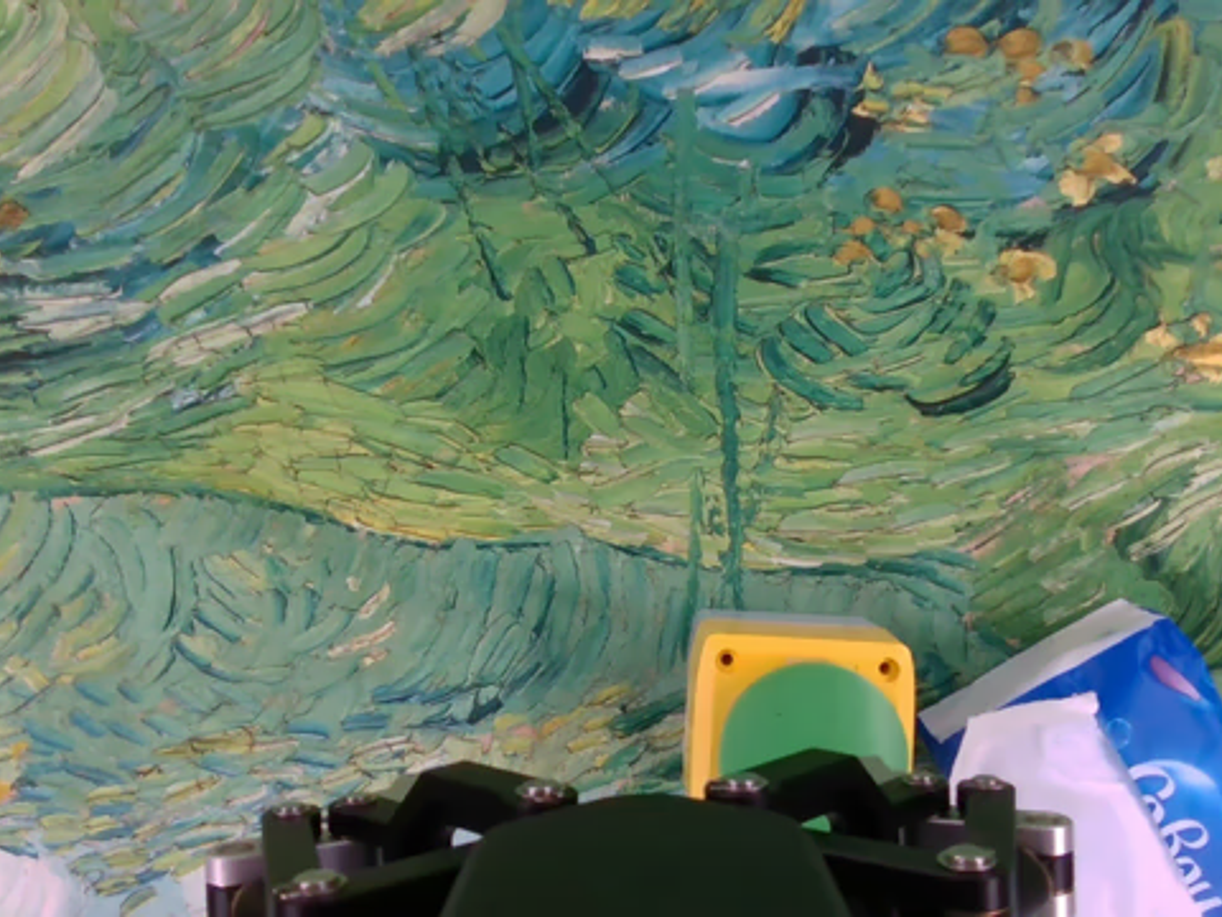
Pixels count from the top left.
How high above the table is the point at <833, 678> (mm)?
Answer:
77
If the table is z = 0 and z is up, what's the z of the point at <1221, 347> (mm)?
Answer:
0
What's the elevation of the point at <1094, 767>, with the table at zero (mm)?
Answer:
55
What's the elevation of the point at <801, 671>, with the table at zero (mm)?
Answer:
77
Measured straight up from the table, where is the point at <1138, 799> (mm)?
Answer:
51
